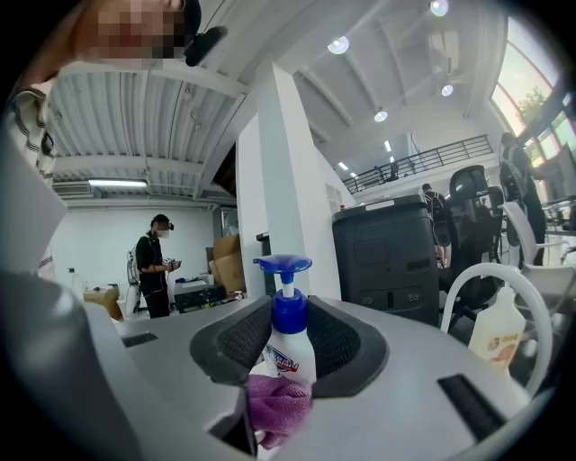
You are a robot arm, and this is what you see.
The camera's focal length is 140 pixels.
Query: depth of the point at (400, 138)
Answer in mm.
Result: About 3995 mm.
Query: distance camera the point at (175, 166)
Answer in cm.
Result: About 195 cm.
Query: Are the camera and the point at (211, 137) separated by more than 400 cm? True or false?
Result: False.
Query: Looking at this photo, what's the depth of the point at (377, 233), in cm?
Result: About 58 cm.
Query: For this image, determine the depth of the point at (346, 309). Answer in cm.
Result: About 8 cm.
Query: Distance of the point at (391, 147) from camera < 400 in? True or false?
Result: True.
